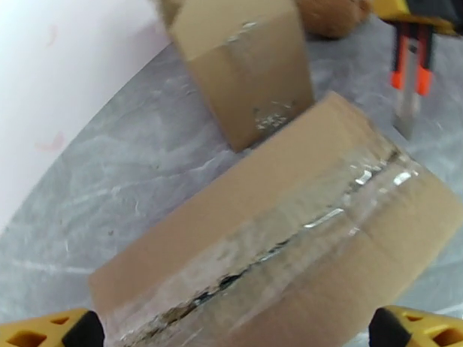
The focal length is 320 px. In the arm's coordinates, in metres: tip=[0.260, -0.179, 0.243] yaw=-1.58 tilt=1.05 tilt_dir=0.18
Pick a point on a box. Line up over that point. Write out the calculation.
Box: at (269, 269)
Where the gripper would land: (287, 333)
Offset right in the image ≈ -0.008 m
Offset up in the image ≈ 0.038 m
Image right, in the arm's axes = (cos(yaw), sin(yaw)) = (cos(-1.58), sin(-1.58)) = (-0.009, -1.000)
Image up, in the arm's axes = (-sin(yaw), cos(yaw)) = (1.000, -0.009)
Move = offset right * image right + offset up * image up = -0.008 * (-0.009, -1.000) + 0.038 * (1.000, -0.009) = (0.038, 0.008) m
Goal = tip + move = (0.260, -0.179) + (0.038, 0.008) = (0.298, -0.171) m
Distance to move = sqrt(0.038^2 + 0.008^2) = 0.039 m
Lined up already (within 0.02 m)? 0.039 >= 0.02, so no
